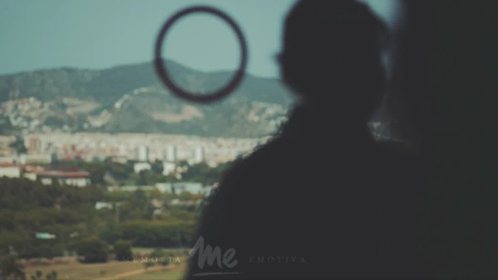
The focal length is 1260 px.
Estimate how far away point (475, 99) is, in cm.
248.4
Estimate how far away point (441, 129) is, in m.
2.357
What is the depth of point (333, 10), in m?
2.089
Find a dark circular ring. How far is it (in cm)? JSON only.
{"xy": [192, 95], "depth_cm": 227.3}
